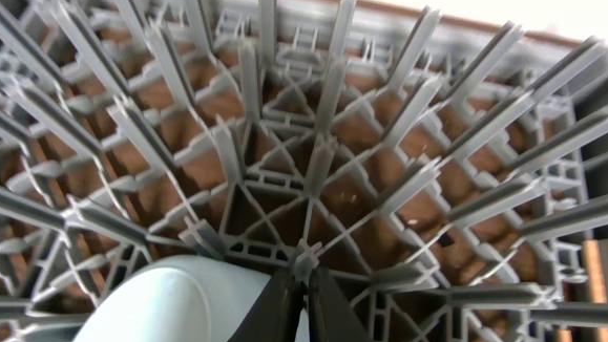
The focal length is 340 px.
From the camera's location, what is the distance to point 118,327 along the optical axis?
0.432 ft

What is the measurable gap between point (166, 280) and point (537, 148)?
0.835ft

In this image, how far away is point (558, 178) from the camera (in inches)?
10.19

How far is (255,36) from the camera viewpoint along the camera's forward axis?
0.964 feet

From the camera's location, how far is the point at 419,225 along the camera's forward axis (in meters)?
0.25

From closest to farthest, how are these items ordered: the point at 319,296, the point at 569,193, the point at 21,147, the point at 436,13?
the point at 319,296 < the point at 436,13 < the point at 21,147 < the point at 569,193

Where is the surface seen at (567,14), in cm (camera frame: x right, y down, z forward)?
(23.7, -14.2, 30.7)

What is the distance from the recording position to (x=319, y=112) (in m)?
0.23

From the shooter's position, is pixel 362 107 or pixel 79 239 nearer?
pixel 79 239

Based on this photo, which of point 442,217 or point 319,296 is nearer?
point 319,296

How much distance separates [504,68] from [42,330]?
0.36m

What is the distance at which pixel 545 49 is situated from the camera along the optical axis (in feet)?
0.96

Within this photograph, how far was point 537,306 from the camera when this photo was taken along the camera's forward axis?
153 millimetres

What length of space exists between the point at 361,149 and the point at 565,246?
0.16 m

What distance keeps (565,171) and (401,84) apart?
143 millimetres

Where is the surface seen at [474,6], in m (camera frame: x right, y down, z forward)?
(0.157, -0.152, 0.313)

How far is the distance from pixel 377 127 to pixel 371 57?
6.7 centimetres

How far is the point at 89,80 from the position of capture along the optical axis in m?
0.27

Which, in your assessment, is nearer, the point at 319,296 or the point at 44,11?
the point at 319,296

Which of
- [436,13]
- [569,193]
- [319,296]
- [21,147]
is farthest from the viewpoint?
[569,193]

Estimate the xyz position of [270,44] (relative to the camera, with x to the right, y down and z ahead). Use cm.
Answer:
(-2.5, -9.5, 25.4)

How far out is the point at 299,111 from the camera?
0.873 ft

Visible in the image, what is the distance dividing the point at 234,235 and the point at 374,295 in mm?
99
